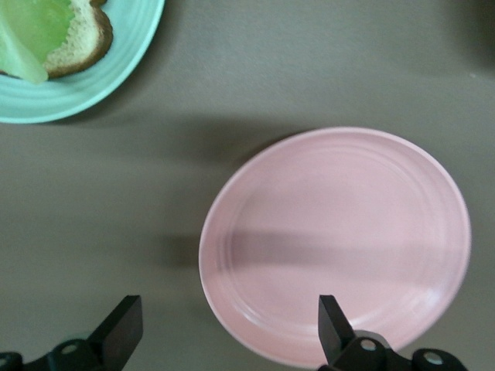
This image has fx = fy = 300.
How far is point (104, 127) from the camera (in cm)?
20.9
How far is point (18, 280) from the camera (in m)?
0.243
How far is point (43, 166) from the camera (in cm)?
21.6
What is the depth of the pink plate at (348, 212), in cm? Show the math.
Real span ≈ 19.2 cm
Edges: (200, 274), (467, 214)
Span in pixels = sqrt((467 - 200)^2 + (274 - 214)^2) = 274 px
Distance = focal length * real span / span in pixels = 300 * 19.2 / 274 = 21.0 cm
